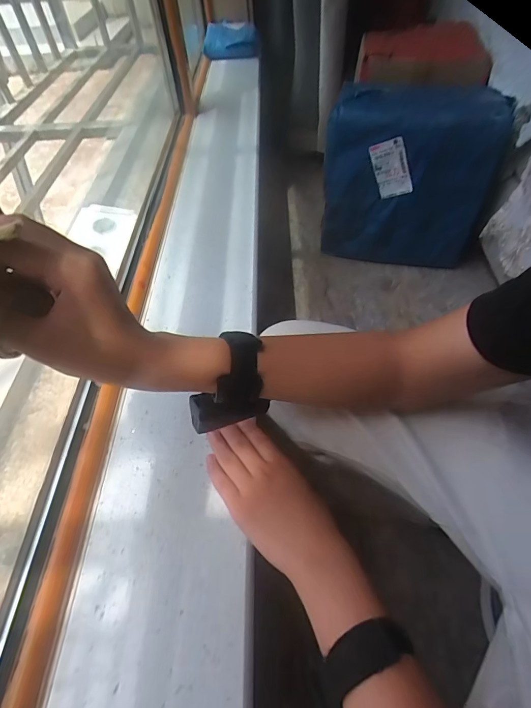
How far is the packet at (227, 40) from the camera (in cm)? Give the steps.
Edge pixels: (203, 42), (258, 42)
Physical size: about 16.5 cm
Size in pixels = 258 - 203 = 55 px
Focal length: about 380 px
Distance from the camera = focal length * physical size / size in pixels = 380 * 16.5 / 55 = 114.0 cm
